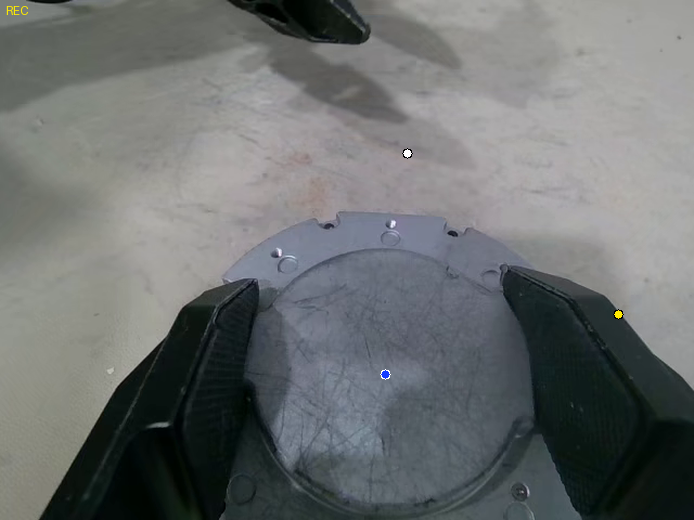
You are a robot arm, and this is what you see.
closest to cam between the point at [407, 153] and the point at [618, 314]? the point at [618, 314]
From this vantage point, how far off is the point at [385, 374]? 9.1 cm
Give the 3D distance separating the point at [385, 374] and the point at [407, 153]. 9.3 cm
